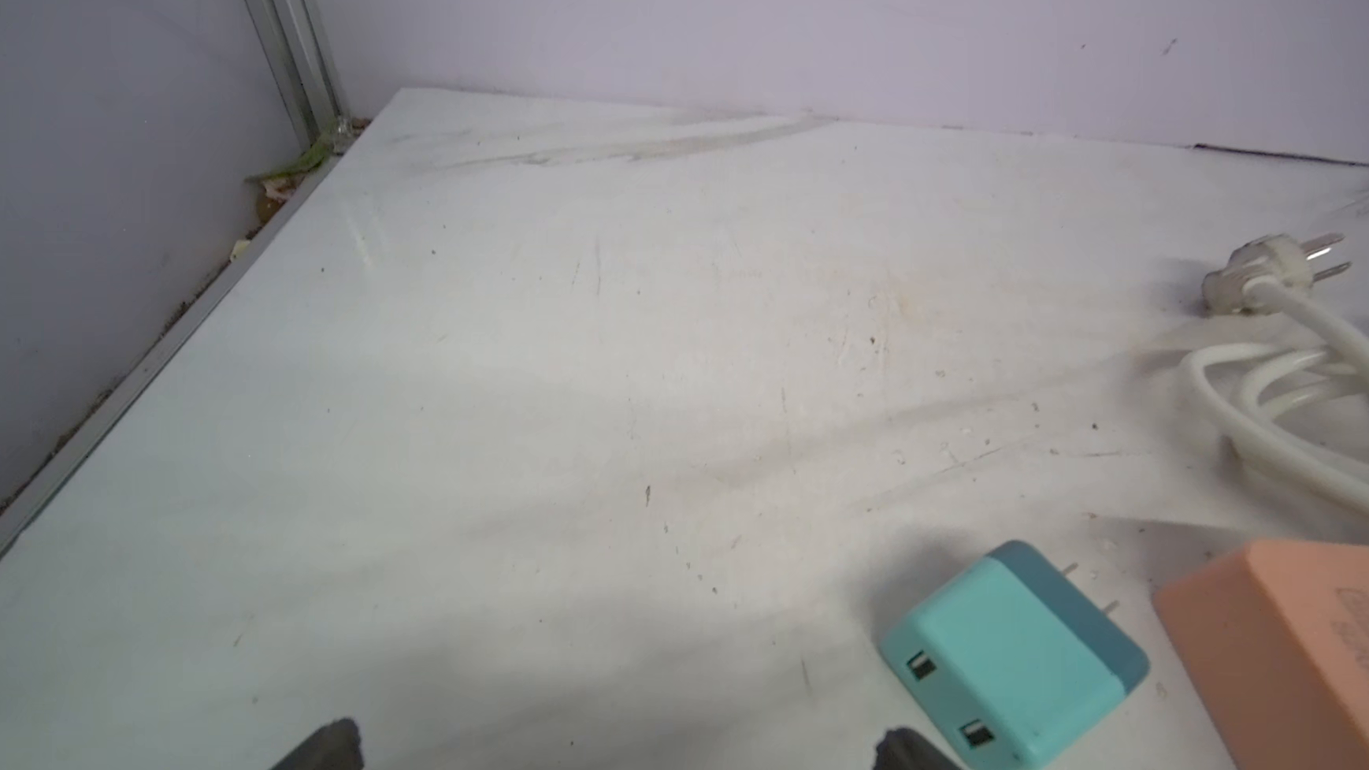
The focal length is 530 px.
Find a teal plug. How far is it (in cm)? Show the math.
Position in the image: (1011, 659)
Edge pixels: (935, 723), (1086, 598)
Size in pixels = sqrt((1086 - 935)**2 + (723 - 598)**2) = 196 px
Actual size ~ 5.0 cm
Distance from the camera = focal length * actual size / size in pixels = 530 * 5.0 / 196 = 13.5 cm
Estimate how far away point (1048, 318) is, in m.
0.249
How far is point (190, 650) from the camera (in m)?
0.154
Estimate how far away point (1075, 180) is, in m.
0.329
